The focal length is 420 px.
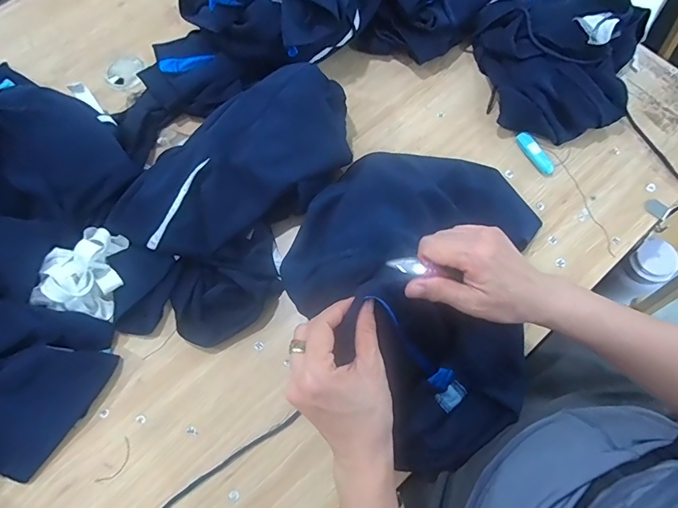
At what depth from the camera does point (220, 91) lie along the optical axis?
625 mm

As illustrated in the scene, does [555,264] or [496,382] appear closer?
[496,382]

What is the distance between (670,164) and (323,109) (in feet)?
1.500

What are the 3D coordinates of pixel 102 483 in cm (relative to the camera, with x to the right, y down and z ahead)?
(-25.8, 25.3, 48.5)

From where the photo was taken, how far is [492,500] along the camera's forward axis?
1.184 ft

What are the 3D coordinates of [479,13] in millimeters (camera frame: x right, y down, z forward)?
(199, -340, 576)

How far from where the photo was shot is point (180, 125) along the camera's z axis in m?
0.634

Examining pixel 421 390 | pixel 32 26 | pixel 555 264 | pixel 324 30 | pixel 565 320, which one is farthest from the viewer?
pixel 32 26

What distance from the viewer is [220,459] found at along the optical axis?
477mm

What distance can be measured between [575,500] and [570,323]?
0.144 meters

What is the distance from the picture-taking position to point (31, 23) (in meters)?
0.716

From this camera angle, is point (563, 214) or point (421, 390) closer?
point (421, 390)

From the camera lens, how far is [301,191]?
20.45 inches

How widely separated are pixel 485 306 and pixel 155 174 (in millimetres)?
430

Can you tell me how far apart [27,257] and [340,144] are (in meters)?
0.386

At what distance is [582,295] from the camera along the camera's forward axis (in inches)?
13.41

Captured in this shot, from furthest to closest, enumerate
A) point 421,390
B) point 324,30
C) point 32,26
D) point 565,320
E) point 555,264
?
point 32,26 → point 324,30 → point 555,264 → point 421,390 → point 565,320

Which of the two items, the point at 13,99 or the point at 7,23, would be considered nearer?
the point at 13,99

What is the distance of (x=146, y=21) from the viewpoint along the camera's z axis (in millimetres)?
695

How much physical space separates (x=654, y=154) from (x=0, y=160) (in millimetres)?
818

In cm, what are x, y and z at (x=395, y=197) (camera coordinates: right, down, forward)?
(6.5, -6.4, 46.7)

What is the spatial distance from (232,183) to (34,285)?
25.5 cm

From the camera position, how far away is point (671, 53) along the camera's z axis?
1.169m
